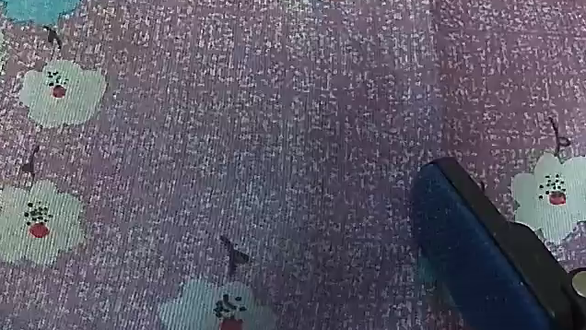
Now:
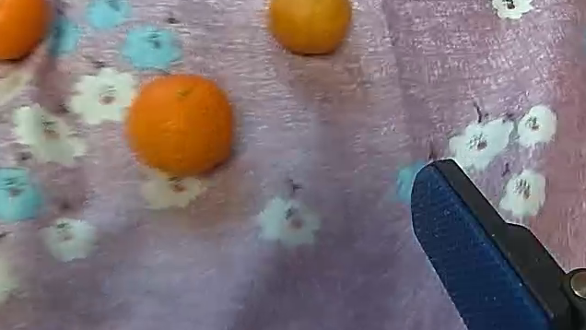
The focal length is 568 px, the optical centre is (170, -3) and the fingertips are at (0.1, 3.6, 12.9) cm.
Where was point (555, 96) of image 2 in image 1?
out of view
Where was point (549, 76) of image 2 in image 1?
out of view
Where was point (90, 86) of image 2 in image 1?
out of view
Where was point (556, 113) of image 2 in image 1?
out of view
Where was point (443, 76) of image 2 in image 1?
[509, 68]
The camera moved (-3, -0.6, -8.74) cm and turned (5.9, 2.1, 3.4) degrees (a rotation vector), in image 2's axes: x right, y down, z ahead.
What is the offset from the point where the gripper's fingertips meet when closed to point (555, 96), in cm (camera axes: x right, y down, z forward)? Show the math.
Same point in image 1: out of view, so can't triangulate
Estimated depth ~ 18.9 cm
Right of the camera ~ 15.6 cm
Down from the camera ~ 4.0 cm
From the fingertips = (right, down, depth) - fingertips = (15.6, 4.0, 18.9) - (0.1, 3.6, 12.9) = (15.5, 0.4, 6.0) cm
Between the fingers? no
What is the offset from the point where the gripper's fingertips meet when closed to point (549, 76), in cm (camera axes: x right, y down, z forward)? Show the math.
Same point in image 1: out of view, so can't triangulate
Estimated depth ~ 19.5 cm
Right of the camera ~ 15.7 cm
Down from the camera ~ 3.2 cm
From the fingertips = (right, down, depth) - fingertips = (15.7, 3.2, 19.5) - (0.1, 3.6, 12.9) = (15.6, -0.4, 6.6) cm
Between the fingers? no
